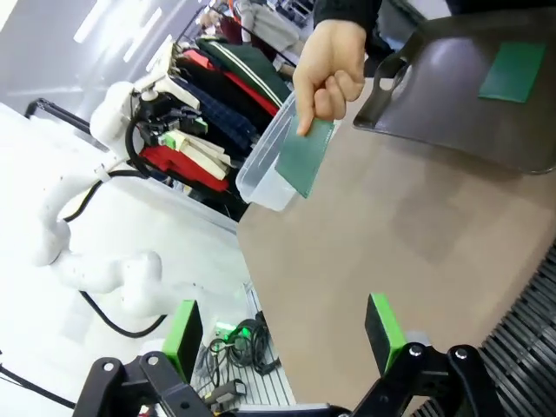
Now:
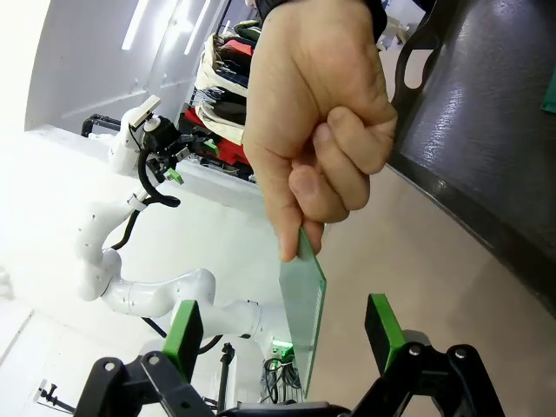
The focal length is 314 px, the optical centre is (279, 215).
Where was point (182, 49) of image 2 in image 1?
[123, 55]
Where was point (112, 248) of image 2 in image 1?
[64, 219]
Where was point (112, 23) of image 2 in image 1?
[74, 13]
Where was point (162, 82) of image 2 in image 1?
[99, 84]
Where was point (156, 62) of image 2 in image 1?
[99, 63]
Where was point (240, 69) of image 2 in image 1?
[192, 78]
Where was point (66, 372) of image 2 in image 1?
out of view
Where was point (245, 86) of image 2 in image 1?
[195, 95]
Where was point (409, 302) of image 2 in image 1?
[377, 239]
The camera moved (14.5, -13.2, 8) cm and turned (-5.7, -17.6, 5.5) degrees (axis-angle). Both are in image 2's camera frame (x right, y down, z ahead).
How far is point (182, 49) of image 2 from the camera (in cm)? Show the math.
Same point in image 1: (123, 55)
Lens distortion: too large to triangulate
Depth by eye: about 436.9 cm
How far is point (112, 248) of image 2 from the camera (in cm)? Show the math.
Same point in image 1: (64, 219)
Lens distortion: too large to triangulate
Depth by eye: about 94.3 cm
